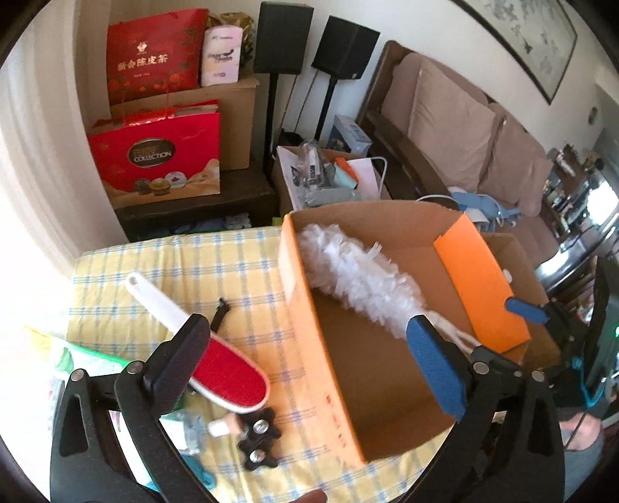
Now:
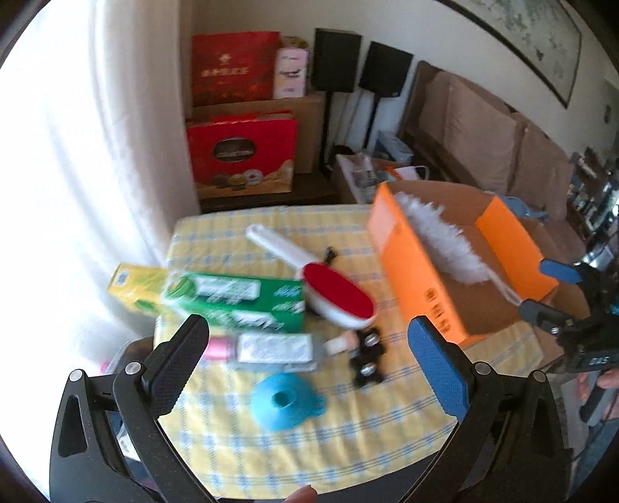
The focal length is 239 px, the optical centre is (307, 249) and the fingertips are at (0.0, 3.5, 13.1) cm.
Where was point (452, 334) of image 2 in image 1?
[348, 453]
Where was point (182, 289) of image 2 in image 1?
[64, 363]
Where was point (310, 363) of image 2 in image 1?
[186, 449]
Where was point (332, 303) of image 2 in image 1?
[208, 387]
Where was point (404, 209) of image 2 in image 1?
[315, 256]
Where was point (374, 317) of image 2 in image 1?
[266, 399]
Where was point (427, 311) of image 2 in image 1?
[328, 414]
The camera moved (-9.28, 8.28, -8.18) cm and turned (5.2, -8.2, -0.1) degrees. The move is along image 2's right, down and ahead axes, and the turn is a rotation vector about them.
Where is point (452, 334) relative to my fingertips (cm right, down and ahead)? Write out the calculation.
Match in image 1: (348, 453)
Lens distortion: too large to triangulate
Depth ≈ 19.2 cm
Right of the camera ≈ 14.2 cm
Down from the camera ≈ 8.2 cm
Offset = (right, down, depth) - fingertips = (14.2, 8.2, 19.2) - (0.0, 3.5, 13.1) = (14.2, 4.7, 6.1) cm
Would the fingertips close on that exact spot? no
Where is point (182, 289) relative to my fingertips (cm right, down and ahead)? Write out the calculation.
Match in image 1: (64, 363)
Lens distortion: too large to triangulate
Depth ≈ 22.2 cm
Right of the camera ≈ -13.0 cm
Down from the camera ≈ 4.2 cm
Offset = (right, down, depth) - fingertips = (-13.0, 4.2, 22.2) - (0.0, 3.5, 13.1) = (-13.0, 0.7, 9.1) cm
Would the fingertips close on that exact spot? no
